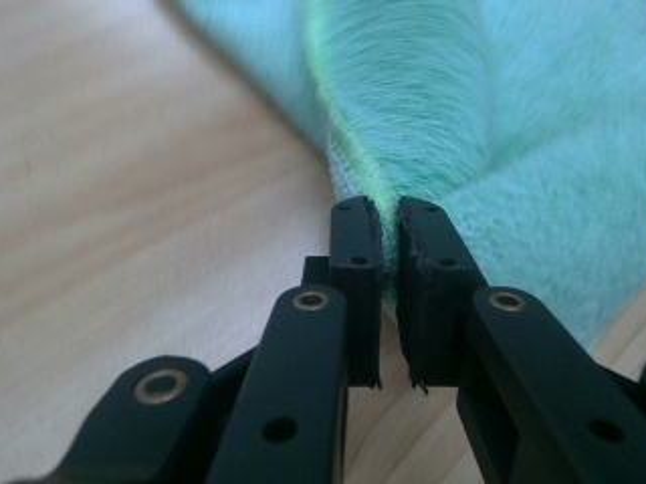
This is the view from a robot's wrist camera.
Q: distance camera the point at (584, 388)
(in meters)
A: around 0.054m
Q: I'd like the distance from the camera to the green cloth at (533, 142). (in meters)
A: around 0.146m
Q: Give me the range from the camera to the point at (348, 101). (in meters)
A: around 0.151m
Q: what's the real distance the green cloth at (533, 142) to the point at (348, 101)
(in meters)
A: around 0.066m
